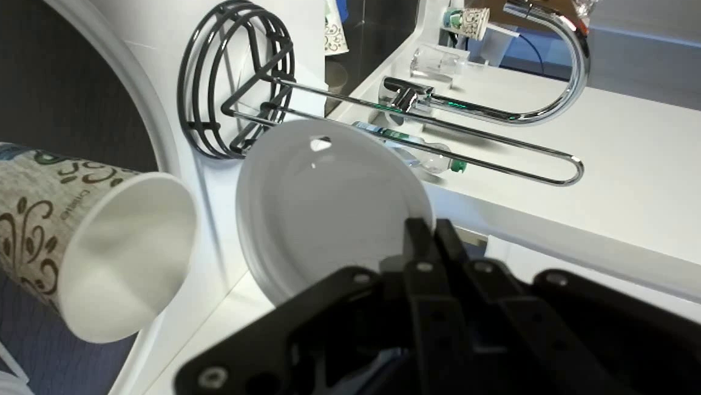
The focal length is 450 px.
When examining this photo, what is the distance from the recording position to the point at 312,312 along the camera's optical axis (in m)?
0.104

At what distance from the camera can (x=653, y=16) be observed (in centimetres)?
213.3

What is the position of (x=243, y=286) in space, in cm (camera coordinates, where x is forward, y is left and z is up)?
(61.8, 14.9, -12.4)

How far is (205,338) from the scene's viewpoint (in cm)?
55.9

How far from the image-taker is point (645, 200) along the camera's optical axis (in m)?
0.839

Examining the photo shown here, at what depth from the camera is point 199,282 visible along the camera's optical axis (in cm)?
52.8

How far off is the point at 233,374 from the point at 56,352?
1.122 ft

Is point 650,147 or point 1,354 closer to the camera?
point 1,354

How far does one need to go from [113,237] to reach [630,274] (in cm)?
82.1

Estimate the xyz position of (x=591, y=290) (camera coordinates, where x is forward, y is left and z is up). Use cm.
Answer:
(11.6, -6.2, -2.4)

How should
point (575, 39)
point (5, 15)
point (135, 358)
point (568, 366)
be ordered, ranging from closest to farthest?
1. point (568, 366)
2. point (5, 15)
3. point (135, 358)
4. point (575, 39)

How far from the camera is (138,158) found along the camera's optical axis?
0.355 metres

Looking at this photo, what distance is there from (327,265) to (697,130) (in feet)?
3.850

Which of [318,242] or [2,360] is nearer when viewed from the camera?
[318,242]

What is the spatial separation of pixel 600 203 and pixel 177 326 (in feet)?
2.439

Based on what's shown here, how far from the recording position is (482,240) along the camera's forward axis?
2.792 ft

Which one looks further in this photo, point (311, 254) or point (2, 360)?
point (2, 360)

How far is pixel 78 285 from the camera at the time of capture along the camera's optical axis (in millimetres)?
240

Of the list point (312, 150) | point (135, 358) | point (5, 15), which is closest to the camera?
point (312, 150)

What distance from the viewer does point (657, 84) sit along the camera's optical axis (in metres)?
2.234

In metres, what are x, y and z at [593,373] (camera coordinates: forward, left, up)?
(0.078, -0.042, -0.031)

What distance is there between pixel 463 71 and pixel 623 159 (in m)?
0.429

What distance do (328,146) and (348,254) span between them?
0.049 meters
